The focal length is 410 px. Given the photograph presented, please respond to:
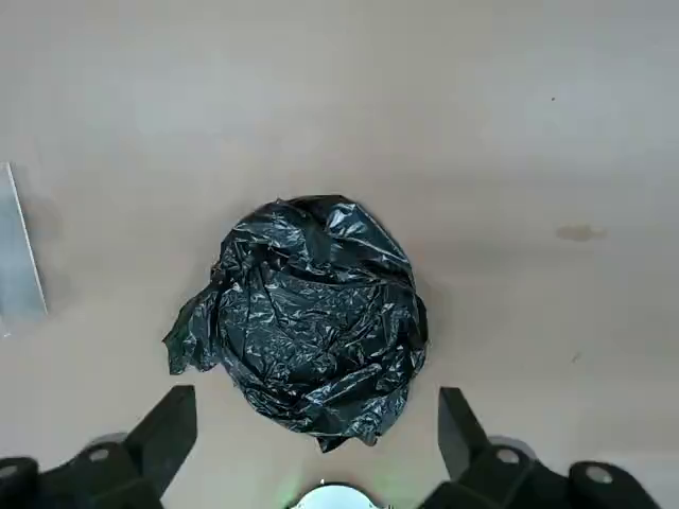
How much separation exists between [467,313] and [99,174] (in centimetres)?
57.6

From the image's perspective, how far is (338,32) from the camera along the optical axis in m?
0.522

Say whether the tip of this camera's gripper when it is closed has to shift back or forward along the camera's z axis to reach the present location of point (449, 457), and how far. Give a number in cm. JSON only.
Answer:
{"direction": "back", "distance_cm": 3.5}

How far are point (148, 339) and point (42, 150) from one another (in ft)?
1.023

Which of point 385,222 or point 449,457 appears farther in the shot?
point 385,222

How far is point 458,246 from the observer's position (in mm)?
603

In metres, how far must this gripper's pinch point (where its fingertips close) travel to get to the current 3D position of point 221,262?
0.436

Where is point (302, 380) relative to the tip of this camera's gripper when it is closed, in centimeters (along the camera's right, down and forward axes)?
(-5.3, 14.1, 50.4)

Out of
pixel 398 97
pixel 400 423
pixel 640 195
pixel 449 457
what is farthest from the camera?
pixel 400 423

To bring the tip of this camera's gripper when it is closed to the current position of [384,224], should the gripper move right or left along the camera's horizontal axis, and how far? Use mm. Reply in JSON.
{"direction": "right", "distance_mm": 70}

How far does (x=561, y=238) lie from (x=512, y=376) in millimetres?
236

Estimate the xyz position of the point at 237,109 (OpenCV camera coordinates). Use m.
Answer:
(-0.140, -0.202, 0.550)

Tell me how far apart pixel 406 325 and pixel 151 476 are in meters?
0.515

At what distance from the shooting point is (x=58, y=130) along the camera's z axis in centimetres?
56.0

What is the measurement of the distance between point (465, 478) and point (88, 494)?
75 mm

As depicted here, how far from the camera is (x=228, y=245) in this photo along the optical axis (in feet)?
1.737

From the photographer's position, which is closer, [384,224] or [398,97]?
[398,97]

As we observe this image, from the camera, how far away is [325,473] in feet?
2.374

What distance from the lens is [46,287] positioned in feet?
2.057

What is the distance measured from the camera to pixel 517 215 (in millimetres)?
590

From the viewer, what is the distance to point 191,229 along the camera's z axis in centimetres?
59.8

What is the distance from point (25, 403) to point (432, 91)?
813mm

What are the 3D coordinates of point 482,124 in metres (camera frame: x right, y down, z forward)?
(0.190, -0.184, 0.554)

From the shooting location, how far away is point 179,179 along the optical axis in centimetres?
57.8

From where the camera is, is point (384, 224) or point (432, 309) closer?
point (384, 224)

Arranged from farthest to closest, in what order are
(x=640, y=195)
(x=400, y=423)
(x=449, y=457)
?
(x=400, y=423), (x=640, y=195), (x=449, y=457)

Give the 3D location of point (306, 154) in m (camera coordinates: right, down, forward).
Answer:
(-0.048, -0.146, 0.566)
